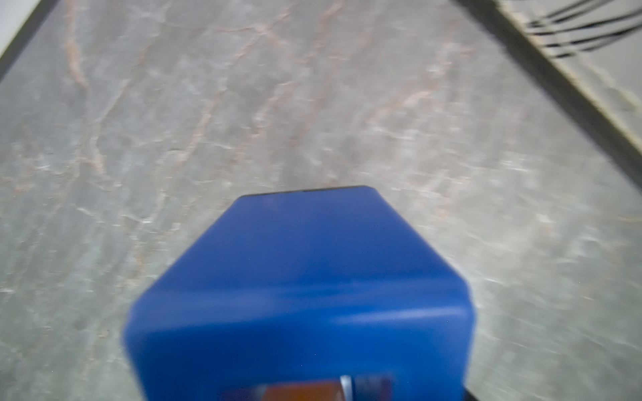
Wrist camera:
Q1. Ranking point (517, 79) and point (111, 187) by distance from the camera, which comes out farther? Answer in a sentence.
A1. Depth comparison of point (517, 79) and point (111, 187): the farther is point (111, 187).

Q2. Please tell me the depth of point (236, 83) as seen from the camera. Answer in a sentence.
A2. Point (236, 83) is at a depth of 17.5 cm.

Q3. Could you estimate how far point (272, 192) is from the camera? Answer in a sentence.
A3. From where the picture was taken, point (272, 192) is about 17.6 cm away.

